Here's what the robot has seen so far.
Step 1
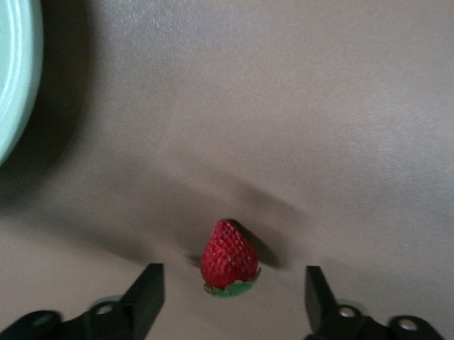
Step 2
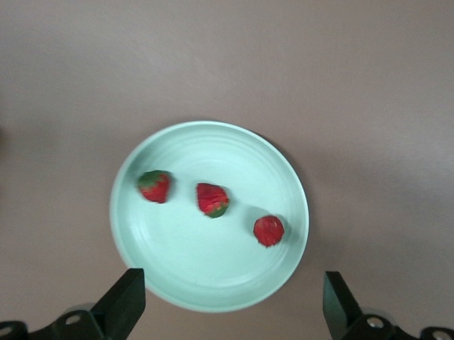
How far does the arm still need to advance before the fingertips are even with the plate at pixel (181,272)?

167 millimeters

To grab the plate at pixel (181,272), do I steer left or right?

left

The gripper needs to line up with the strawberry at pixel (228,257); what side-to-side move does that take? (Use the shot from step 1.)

2 millimeters to the left

